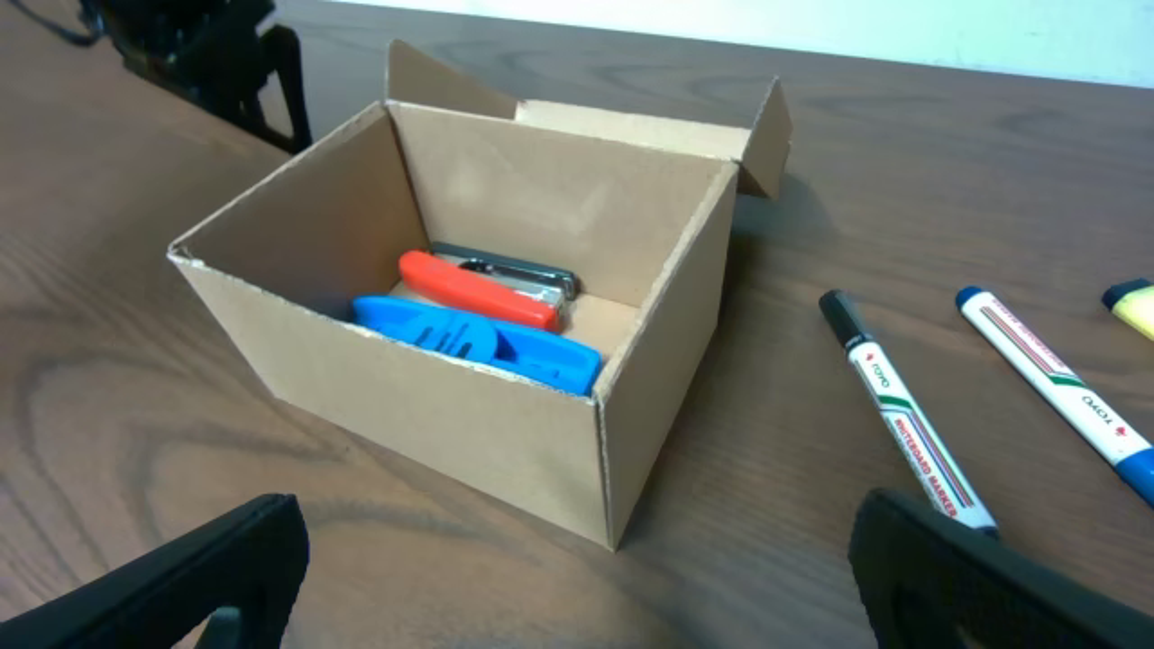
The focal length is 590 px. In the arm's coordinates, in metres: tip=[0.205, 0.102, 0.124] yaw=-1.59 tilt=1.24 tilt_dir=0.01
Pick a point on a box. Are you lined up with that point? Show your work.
Box: pixel (586, 190)
Spot straight below the gripper: below the image
Gap right in the image ≈ 0.000 m
Gap up in the image ≈ 0.201 m
Image right, in the arm's axes = (cos(yaw), sin(yaw)) = (cos(-1.59), sin(-1.59)) = (-0.019, -1.000)
Image up, in the arm's axes = (-sin(yaw), cos(yaw)) = (1.000, -0.019)
Move = gap right × image right + gap up × image up = 0.000 × (-0.019, -1.000) + 0.201 × (1.000, -0.019) = (0.201, -0.004) m
Target = tip + move = (0.205, 0.102) + (0.201, -0.004) = (0.406, 0.098) m
Distance to move = √(0.201² + (-0.004)²) = 0.201 m
Lined up (within 0.02 m)? 0.201 ≥ 0.02, so no
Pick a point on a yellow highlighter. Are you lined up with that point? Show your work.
Yellow highlighter: pixel (1127, 298)
Spot straight below the gripper: below the image
Gap right in the image ≈ 0.258 m
Gap up in the image ≈ 0.169 m
Image right, in the arm's axes = (cos(yaw), sin(yaw)) = (cos(-1.59), sin(-1.59)) = (-0.019, -1.000)
Image up, in the arm's axes = (-sin(yaw), cos(yaw)) = (1.000, -0.019)
Move = gap right × image right + gap up × image up = 0.258 × (-0.019, -1.000) + 0.169 × (1.000, -0.019) = (0.164, -0.261) m
Target = tip + move = (0.205, 0.102) + (0.164, -0.261) = (0.369, -0.159) m
Distance to move = √(0.164² + (-0.261)²) = 0.308 m
Lined up (within 0.02 m)? 0.308 ≥ 0.02, so no
